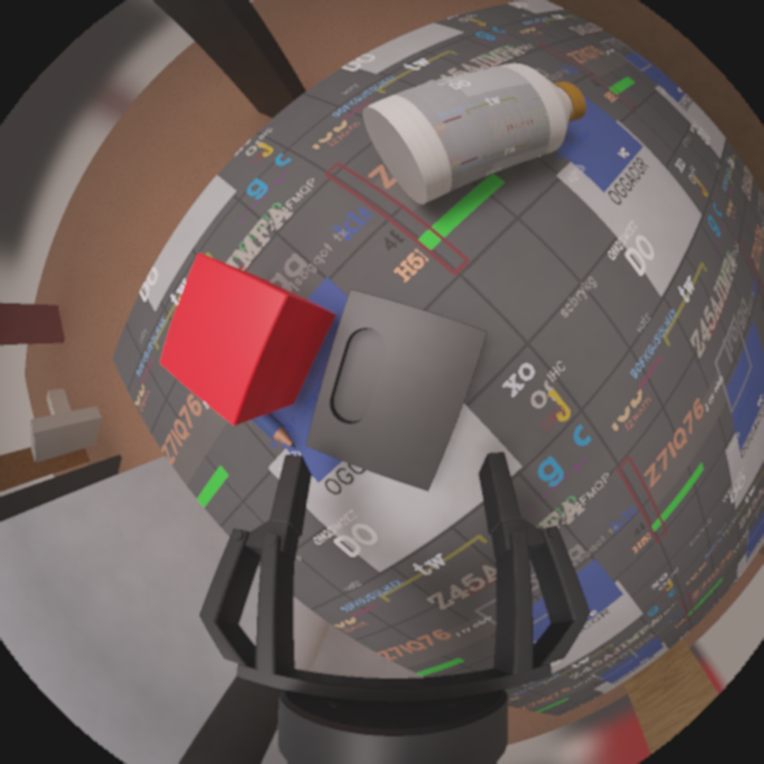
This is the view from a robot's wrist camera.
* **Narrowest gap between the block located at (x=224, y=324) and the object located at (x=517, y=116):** 8 centimetres
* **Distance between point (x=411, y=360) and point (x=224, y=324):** 9 centimetres
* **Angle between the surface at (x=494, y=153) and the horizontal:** 74 deg
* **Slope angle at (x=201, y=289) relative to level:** 0 deg
